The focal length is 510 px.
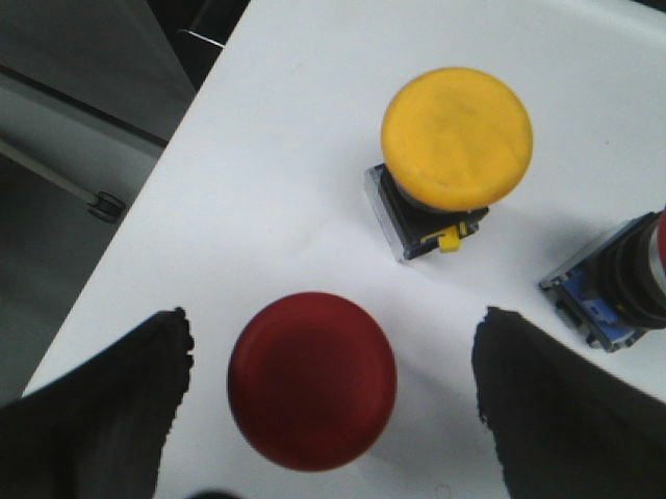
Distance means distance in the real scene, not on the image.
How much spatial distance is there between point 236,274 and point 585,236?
13.5 centimetres

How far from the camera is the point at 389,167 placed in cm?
13.1

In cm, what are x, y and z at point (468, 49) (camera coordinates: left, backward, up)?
(-5.8, -21.9, 7.6)

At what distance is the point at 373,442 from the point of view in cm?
11.2

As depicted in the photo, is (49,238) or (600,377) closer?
(600,377)

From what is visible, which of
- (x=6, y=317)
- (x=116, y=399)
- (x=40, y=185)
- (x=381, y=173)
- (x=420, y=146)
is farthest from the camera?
(x=40, y=185)

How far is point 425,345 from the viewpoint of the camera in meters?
0.188

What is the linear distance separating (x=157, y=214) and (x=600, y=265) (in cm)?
16.0

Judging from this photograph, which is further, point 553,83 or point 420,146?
point 553,83

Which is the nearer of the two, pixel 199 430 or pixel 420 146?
pixel 420 146

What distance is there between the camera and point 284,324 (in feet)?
0.386

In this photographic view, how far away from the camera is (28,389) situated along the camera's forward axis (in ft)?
0.608

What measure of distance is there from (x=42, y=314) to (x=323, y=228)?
0.913 metres

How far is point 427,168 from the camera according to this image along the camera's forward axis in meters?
0.126

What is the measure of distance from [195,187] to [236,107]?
0.038m

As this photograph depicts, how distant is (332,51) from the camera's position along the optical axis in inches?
8.67

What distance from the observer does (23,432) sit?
64 millimetres

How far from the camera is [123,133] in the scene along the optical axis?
3.347 ft

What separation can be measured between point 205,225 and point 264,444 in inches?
4.27

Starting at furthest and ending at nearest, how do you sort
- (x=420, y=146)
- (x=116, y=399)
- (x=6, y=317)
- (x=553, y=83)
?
(x=6, y=317)
(x=553, y=83)
(x=420, y=146)
(x=116, y=399)

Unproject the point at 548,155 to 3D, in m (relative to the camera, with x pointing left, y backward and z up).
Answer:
(-0.086, -0.206, 0.029)

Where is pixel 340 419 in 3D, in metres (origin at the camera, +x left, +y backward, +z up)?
(-0.001, -0.111, -0.042)
